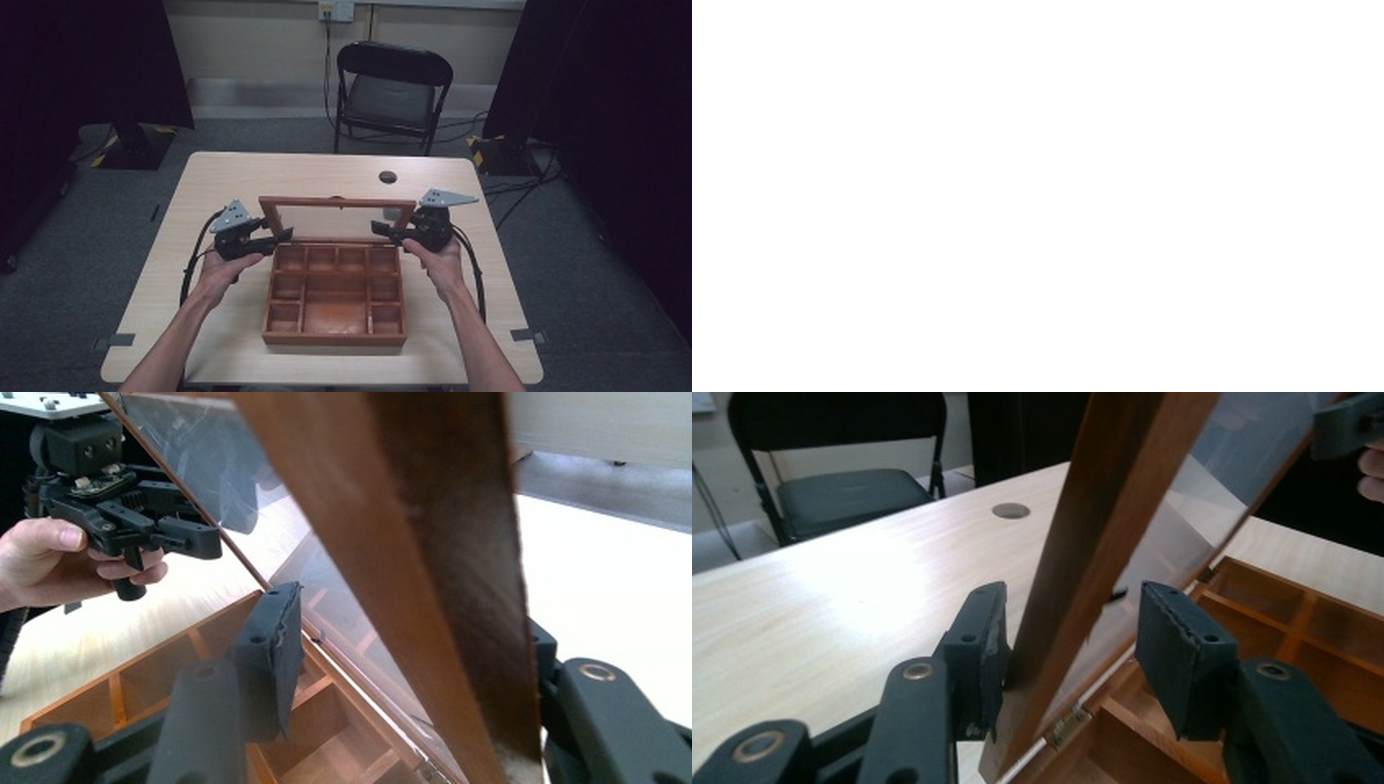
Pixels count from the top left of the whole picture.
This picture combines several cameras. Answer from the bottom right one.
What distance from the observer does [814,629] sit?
268mm

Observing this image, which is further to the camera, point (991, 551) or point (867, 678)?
point (991, 551)

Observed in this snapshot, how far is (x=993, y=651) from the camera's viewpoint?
0.269ft

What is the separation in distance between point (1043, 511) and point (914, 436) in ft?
2.067

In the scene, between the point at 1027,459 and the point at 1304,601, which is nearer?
the point at 1304,601

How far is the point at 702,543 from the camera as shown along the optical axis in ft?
3.967

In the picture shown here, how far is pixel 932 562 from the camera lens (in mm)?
351

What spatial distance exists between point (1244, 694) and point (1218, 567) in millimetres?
242

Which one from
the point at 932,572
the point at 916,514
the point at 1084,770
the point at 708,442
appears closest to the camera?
the point at 1084,770

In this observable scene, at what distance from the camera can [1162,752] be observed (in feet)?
0.506

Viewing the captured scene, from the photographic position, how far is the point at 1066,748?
15.5 cm

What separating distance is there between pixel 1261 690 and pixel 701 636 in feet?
1.134

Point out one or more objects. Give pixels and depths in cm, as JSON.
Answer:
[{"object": "small brass hinge", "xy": [1066, 726], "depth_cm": 15.9}]

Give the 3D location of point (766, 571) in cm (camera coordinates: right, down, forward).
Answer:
(-25.1, -1.6, 32.5)

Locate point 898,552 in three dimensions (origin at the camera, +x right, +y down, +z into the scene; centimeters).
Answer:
(-14.3, -3.6, 36.2)

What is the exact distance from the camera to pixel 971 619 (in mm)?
81

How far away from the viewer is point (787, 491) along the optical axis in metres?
1.019
